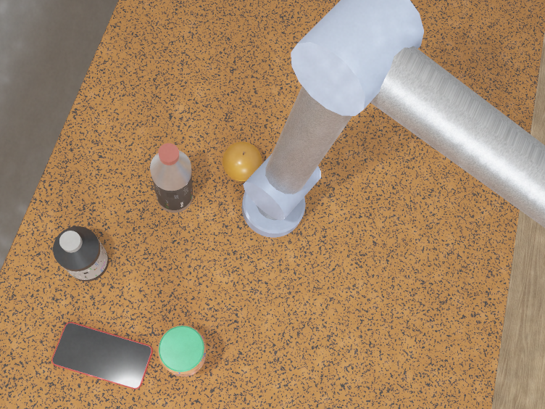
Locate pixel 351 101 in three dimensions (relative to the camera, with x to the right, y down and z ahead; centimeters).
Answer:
(7.1, -9.3, 52.9)

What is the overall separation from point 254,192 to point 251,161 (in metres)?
0.12

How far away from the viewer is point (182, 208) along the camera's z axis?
1.02 meters

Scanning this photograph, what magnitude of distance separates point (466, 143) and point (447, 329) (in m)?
0.57

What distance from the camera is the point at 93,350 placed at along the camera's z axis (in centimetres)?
94.3

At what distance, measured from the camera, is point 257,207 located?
101.8 centimetres

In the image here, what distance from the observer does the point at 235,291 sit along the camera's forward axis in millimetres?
1006

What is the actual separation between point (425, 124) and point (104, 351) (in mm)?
654

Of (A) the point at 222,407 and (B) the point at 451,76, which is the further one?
(A) the point at 222,407

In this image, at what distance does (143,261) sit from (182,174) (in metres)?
0.20

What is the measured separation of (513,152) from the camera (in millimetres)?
549

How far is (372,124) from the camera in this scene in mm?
1135

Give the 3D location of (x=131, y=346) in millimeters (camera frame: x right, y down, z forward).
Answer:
(-229, 231, 951)

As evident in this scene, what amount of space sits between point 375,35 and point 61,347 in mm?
715

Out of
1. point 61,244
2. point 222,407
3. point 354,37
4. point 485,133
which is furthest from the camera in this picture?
point 222,407

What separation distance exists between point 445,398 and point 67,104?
1.19 m

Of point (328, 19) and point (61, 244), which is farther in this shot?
point (61, 244)

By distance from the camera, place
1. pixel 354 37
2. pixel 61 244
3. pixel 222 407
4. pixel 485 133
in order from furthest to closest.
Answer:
pixel 222 407
pixel 61 244
pixel 485 133
pixel 354 37

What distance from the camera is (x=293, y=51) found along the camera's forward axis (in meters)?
0.53

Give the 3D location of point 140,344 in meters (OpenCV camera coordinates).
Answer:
(-0.215, 0.227, 0.954)

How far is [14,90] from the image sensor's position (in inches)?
49.66

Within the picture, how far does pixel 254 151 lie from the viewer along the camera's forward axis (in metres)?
1.02
